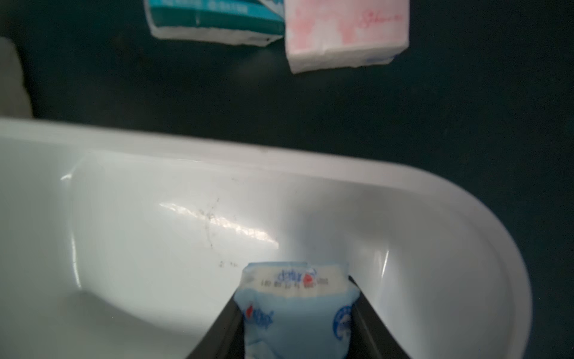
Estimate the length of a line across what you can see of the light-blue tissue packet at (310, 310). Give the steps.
Physical size ≈ 3.8 cm
Opposite edges: (241, 310), (350, 310)
Apparent size = 350 - 241 = 109 px
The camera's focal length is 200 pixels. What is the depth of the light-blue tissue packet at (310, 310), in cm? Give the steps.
Depth = focal length · physical size / apparent size = 200 · 3.8 / 109 = 7.0 cm
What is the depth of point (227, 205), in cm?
12.8
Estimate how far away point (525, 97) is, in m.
0.110
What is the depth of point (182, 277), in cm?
13.9
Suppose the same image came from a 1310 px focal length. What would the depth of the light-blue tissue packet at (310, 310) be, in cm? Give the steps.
Depth = focal length · physical size / apparent size = 1310 · 3.8 / 109 = 45.7 cm
